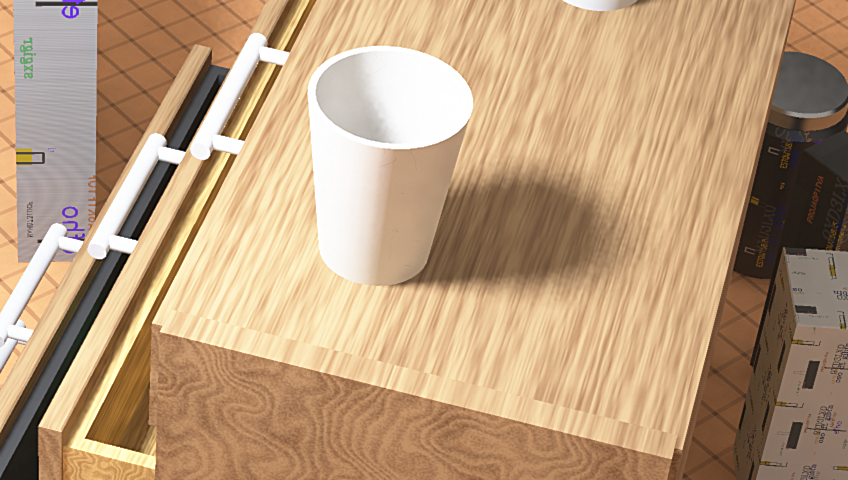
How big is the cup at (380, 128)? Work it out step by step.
True span ≈ 11.0 cm
Opposite edges: (338, 274), (404, 48)
Span in pixels = sqrt((404 - 338)^2 + (274 - 48)^2) = 235 px
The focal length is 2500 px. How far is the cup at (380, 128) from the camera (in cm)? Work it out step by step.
Distance = focal length * true span / span in pixels = 2500 * 11.0 / 235 = 117.0 cm
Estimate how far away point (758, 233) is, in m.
1.73
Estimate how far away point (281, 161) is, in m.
1.23
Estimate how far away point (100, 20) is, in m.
1.91
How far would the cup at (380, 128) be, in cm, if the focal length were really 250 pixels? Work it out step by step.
Distance = focal length * true span / span in pixels = 250 * 11.0 / 235 = 11.7 cm
